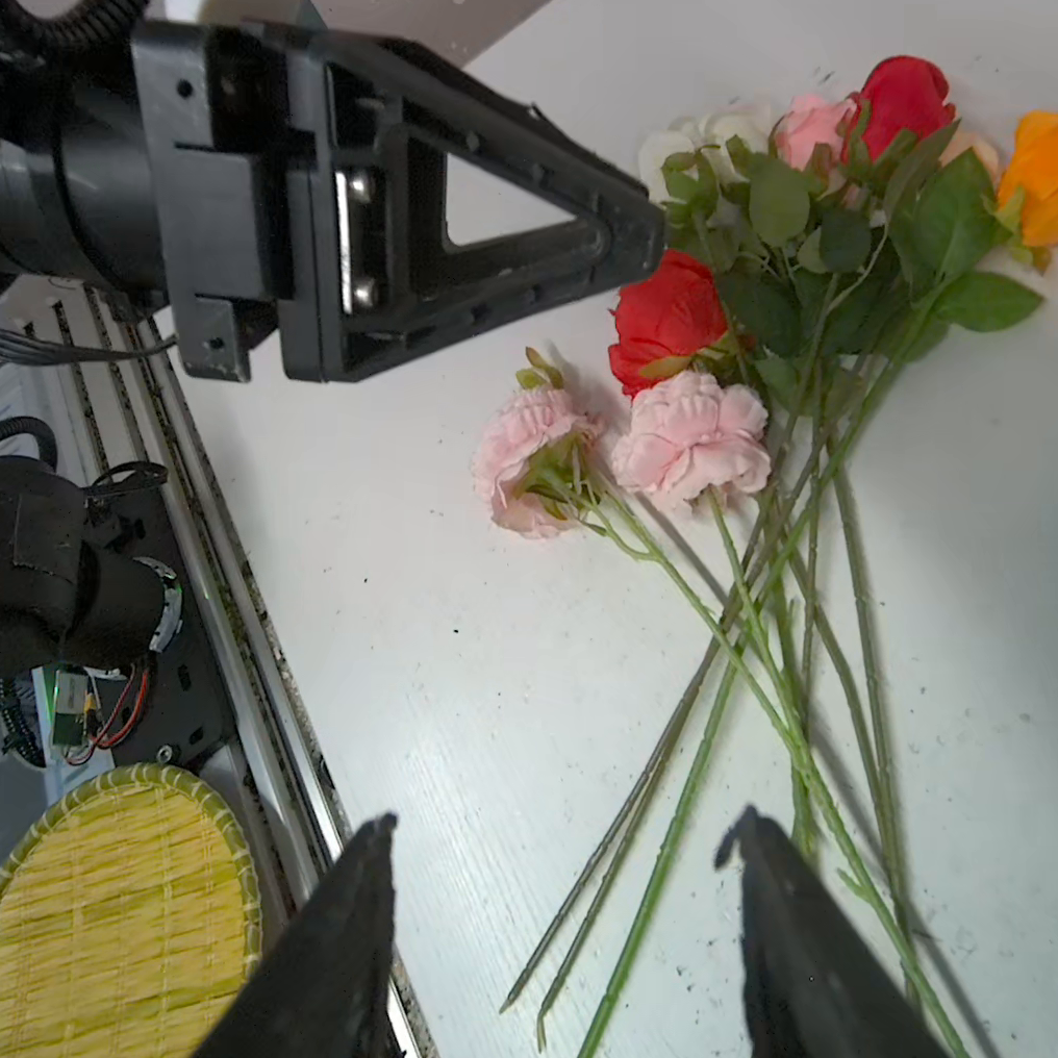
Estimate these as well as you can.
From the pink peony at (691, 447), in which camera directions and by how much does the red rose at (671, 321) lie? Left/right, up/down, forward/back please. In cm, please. left 0.4 cm / up 6.5 cm / forward 4.4 cm
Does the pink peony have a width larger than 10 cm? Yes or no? no
